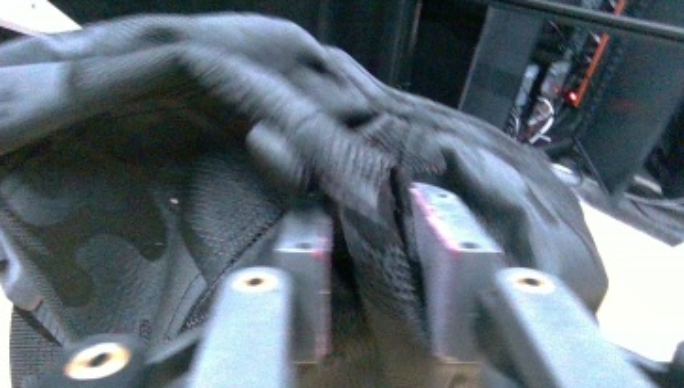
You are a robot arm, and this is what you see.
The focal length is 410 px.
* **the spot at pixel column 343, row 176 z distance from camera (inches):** 3.7
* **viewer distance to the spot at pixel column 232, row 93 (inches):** 3.9
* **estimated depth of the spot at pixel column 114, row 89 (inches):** 3.8
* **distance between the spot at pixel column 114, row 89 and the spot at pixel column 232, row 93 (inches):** 1.1
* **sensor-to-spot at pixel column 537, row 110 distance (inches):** 65.3
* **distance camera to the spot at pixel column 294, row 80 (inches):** 4.7
